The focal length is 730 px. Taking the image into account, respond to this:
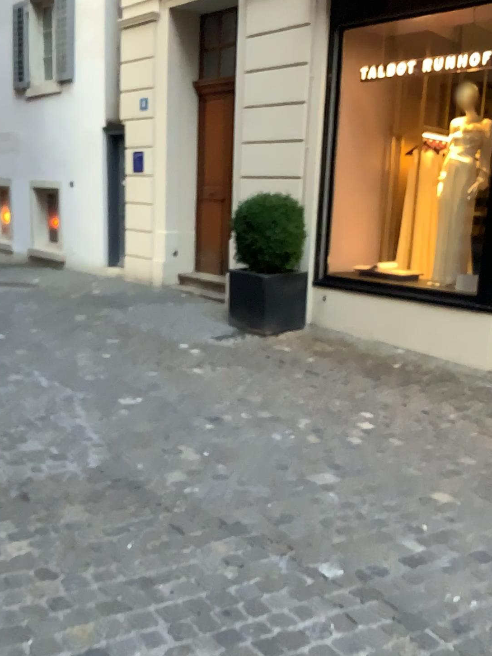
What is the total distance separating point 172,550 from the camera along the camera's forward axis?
2792 mm

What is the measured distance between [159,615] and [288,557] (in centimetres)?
69

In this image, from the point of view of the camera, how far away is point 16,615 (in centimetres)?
224

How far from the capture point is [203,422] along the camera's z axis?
4543 millimetres

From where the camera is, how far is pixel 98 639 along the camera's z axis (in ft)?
7.09

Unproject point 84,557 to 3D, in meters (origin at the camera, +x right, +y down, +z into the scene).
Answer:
(-0.59, 0.85, 2.65)

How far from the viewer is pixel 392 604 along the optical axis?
257 centimetres

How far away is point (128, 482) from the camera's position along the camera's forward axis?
344 cm

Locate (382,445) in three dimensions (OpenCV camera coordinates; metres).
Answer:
(0.84, 0.73, 4.46)

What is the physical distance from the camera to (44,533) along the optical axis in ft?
9.19

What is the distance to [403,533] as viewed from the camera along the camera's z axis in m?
3.20

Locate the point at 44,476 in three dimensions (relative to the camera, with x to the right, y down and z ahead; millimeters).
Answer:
(-943, 694, 3382)

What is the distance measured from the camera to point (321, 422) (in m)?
4.83
